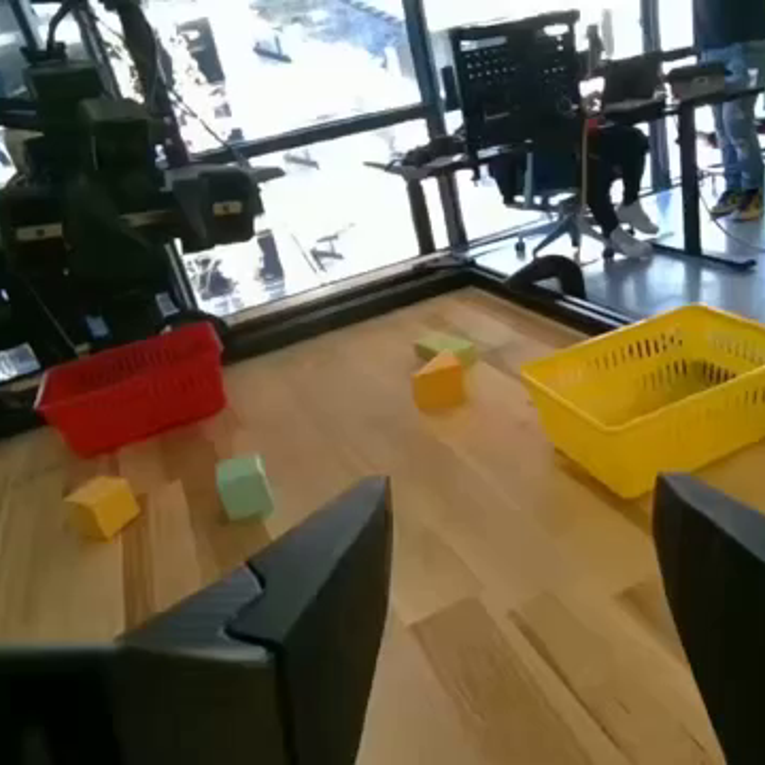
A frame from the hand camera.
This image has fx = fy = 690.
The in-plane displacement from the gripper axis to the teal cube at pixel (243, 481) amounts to 15.8 centimetres left and 16.3 centimetres down.
